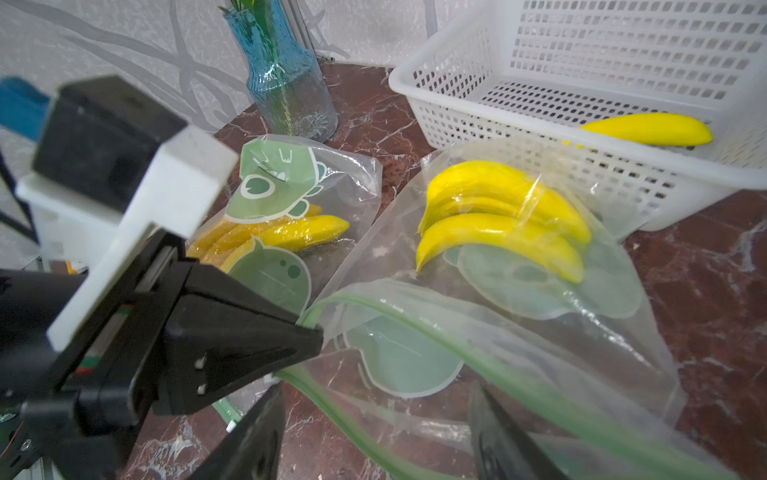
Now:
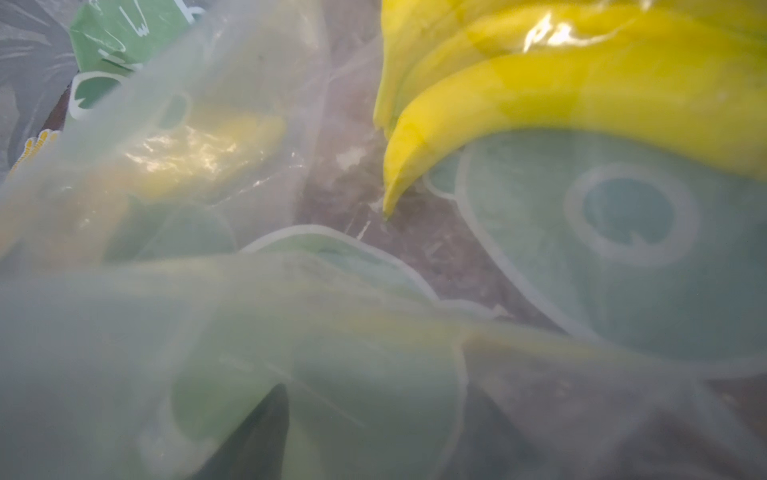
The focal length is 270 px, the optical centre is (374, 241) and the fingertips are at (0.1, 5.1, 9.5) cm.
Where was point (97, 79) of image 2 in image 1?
[257, 179]
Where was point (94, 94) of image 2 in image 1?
[256, 187]
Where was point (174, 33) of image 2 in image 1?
[303, 167]
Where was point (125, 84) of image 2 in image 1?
[272, 184]
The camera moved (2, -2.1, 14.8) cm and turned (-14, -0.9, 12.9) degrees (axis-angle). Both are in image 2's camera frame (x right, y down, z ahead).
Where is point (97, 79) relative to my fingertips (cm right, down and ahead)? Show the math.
Match in image 1: (257, 179)
Lens distortion: small
Without the rotation = (257, 179) rotated by (14, 0.9, -12.9) degrees = (234, 136)
Parallax in x = 234 - 97 = 137 px
Pixels from centre = 234 - 374 = -140 px
Depth = (focal length * move right - pixels from centre * move ahead) / parallax = (270 * 2 - (-140) * 14.8) / 137 = (540 - (-2072)) / 137 = 2612 / 137 = 19.1 cm
Right of the camera ≈ -19.7 cm
Down from the camera ≈ -10.7 cm
Offset = (right, down, depth) - fingertips = (-19.7, -10.7, 19.1) - (0.1, 5.1, 9.5) = (-19.8, -15.8, 9.6) cm
Between the fingers? no
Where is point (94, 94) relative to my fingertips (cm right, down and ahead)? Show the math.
Match in image 1: (256, 187)
Lens distortion: small
Without the rotation = (256, 187) rotated by (14, 0.9, -12.9) degrees = (236, 145)
Parallax in x = 236 - 94 = 142 px
Pixels from centre = 236 - 374 = -138 px
Depth = (focal length * move right - pixels from centre * move ahead) / parallax = (270 * 2 - (-138) * 14.8) / 142 = (540 - (-2042.4)) / 142 = 2582.4 / 142 = 18.2 cm
Right of the camera ≈ -18.9 cm
Down from the camera ≈ -9.3 cm
Offset = (right, down, depth) - fingertips = (-18.9, -9.3, 18.2) - (0.1, 5.1, 9.5) = (-19.0, -14.4, 8.7) cm
Between the fingers? no
